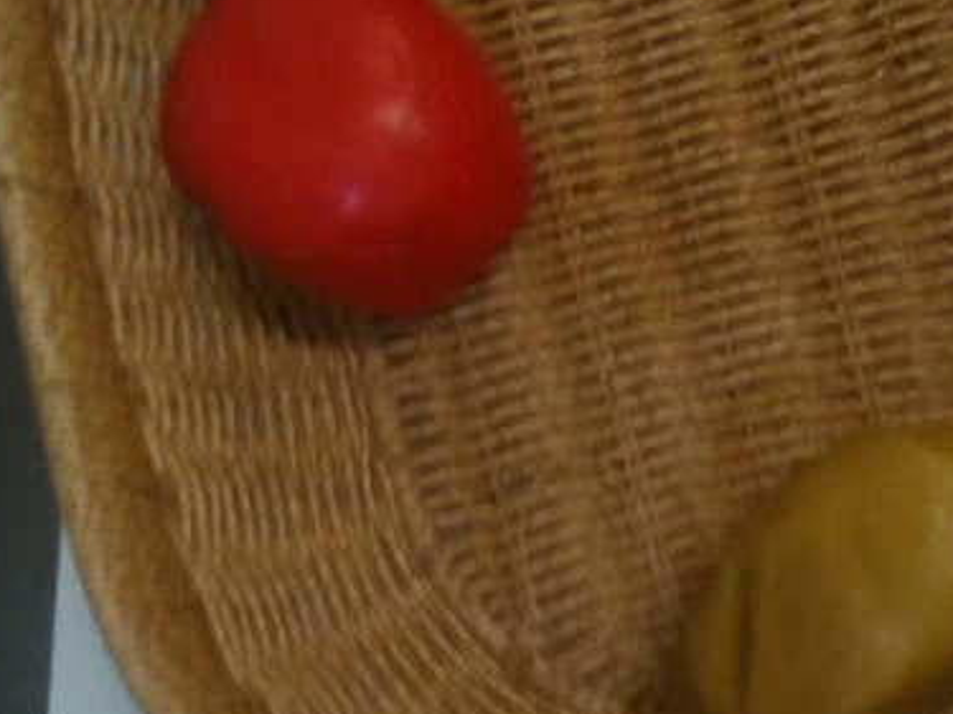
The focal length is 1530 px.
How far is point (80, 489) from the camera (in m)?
0.327
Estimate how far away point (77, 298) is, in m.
0.339
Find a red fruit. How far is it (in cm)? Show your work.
Pixel: (339, 125)
Opposite edges: (237, 246), (458, 25)
Size in pixels = √((458 - 237)² + (246 - 25)²) = 313 px
Actual size ≈ 6.7 cm
Distance = focal length · actual size / size in pixels = 1530 · 6.7 / 313 = 32.8 cm
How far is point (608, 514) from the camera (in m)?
0.357
